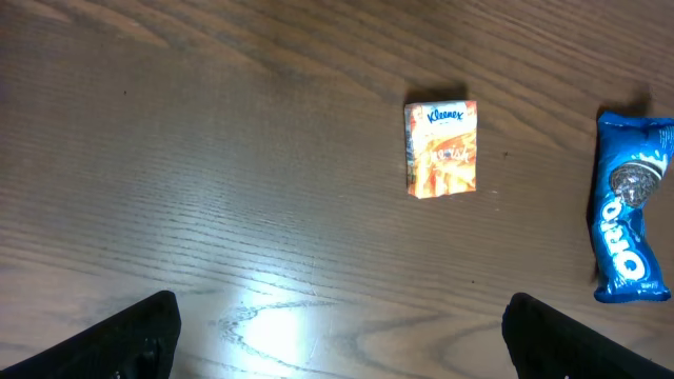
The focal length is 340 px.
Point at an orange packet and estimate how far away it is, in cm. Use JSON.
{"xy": [440, 122], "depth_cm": 26.1}
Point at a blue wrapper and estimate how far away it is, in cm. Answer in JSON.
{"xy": [635, 138], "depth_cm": 30.8}
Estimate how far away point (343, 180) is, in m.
0.286
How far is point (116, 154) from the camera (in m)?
0.247
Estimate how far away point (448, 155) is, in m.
0.269
